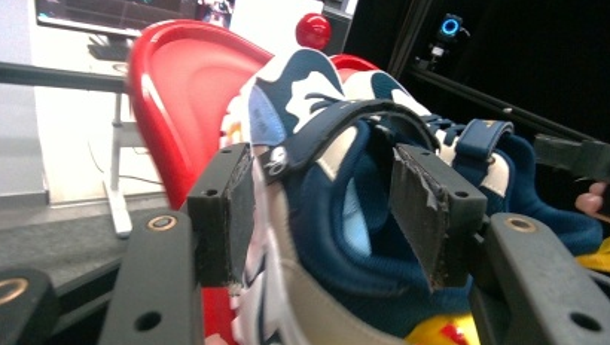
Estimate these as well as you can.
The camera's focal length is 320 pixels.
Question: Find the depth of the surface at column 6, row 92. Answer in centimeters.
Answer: The depth is 116.8 centimeters.

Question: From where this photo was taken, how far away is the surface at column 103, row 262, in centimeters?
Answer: I'd estimate 130.0 centimeters.

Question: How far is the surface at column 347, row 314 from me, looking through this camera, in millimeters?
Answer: Around 126 millimeters.

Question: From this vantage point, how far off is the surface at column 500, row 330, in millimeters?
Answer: It's 63 millimeters away.

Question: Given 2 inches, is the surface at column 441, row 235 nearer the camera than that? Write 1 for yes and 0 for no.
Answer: 0

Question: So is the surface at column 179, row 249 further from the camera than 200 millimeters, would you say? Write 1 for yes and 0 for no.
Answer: 0

